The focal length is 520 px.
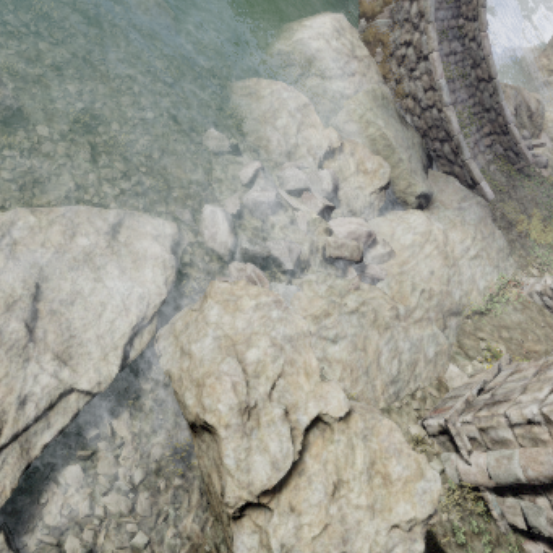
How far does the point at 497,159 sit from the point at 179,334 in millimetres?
13199

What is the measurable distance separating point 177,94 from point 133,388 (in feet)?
20.4

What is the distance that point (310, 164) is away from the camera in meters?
11.0

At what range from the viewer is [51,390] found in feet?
19.1

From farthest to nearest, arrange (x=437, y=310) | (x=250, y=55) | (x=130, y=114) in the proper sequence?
(x=250, y=55)
(x=437, y=310)
(x=130, y=114)

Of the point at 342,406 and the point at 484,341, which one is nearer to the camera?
the point at 342,406

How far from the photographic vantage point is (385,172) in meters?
11.6

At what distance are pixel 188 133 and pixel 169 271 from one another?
3.59 metres

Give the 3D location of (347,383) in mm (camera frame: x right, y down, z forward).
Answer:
(1110, 1672, 8672)

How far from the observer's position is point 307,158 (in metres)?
11.0

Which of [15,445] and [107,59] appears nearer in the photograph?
[15,445]

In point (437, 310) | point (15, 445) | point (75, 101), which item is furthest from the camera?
point (437, 310)

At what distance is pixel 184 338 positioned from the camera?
6.75m

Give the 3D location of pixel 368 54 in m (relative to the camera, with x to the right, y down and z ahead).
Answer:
(2.47, -6.06, 13.74)

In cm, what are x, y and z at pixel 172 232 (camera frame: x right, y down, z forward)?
(-169, -73, 821)

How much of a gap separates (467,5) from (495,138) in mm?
4117

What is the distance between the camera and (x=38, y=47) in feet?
28.4

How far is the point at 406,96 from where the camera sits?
45.3ft

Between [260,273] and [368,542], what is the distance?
14.0ft

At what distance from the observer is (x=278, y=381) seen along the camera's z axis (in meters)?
6.15

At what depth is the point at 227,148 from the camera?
1024 cm

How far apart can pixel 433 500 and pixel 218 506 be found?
7.56 ft

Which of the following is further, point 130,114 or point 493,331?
point 493,331
